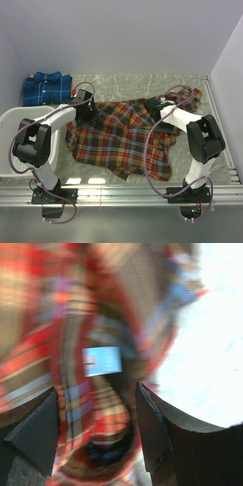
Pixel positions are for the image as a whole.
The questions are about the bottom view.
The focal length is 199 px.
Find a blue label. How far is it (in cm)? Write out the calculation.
Pixel: (101, 360)
Edges: (101, 346), (103, 374)
Apparent span = sqrt((103 - 101)^2 + (374 - 346)^2) = 28 px
Physical span: about 2.3 cm
Depth = focal length * physical span / apparent span = 199 * 2.3 / 28 = 16.3 cm
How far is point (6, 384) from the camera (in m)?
0.143
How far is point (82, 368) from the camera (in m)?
0.155
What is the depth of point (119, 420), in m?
0.168
